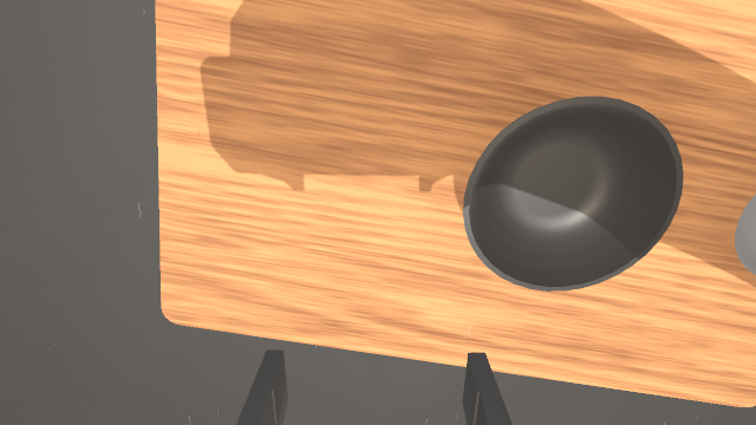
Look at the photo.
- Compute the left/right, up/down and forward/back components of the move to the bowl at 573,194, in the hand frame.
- right: 0.108m / up: 0.010m / forward: 0.127m
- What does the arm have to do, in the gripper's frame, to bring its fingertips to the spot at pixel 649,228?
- right: 0.140m / up: 0.001m / forward: 0.104m
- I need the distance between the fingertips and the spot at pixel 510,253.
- 0.137m
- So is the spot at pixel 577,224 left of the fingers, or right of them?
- right
